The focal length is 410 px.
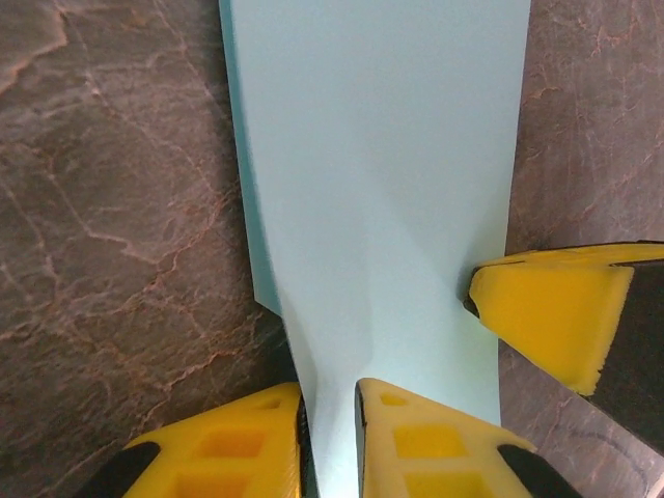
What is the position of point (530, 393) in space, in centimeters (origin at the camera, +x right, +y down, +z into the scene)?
(8.6, 6.1, 17.2)

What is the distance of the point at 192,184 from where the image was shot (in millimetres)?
76

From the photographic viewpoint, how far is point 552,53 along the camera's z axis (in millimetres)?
144

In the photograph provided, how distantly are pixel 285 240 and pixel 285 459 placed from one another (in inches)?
1.71

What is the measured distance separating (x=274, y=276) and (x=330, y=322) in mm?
20

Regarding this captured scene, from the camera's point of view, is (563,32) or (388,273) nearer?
(388,273)

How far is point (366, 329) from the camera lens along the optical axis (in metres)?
0.107

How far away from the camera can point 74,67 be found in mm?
63

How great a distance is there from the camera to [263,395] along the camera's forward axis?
8.2 cm

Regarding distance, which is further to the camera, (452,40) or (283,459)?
(452,40)

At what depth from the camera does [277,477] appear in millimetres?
61

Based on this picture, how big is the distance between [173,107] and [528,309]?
10.1 centimetres

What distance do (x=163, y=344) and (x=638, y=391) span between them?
0.112 meters

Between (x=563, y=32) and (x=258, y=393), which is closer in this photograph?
(x=258, y=393)

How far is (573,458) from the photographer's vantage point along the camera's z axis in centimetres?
21.1

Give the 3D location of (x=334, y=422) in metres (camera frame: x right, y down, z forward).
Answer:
(0.002, 0.044, 0.104)

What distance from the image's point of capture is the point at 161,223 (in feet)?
0.244
